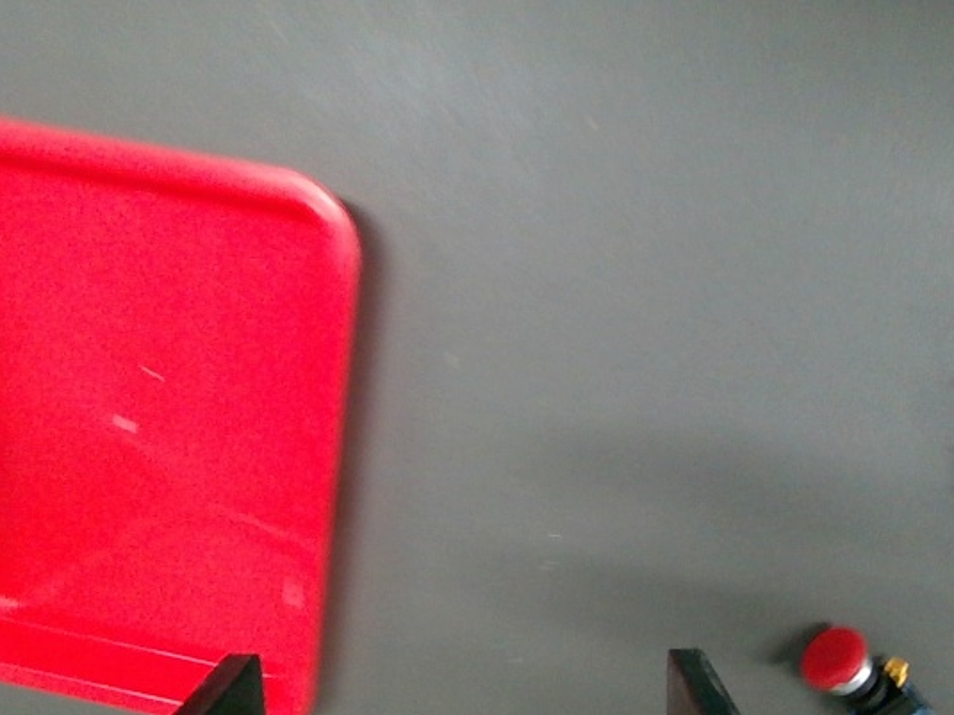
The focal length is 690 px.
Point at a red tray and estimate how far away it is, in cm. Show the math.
Location: (116, 409)
Edges: (94, 701), (153, 148)
Span in pixels = √((153 - 94)² + (701 - 148)²) = 556 px
True span ≈ 33.4 cm
Depth = focal length × true span / span in pixels = 690 × 33.4 / 556 = 41.4 cm
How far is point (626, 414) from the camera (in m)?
0.381
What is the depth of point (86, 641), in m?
0.449
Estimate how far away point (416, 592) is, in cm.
42.0
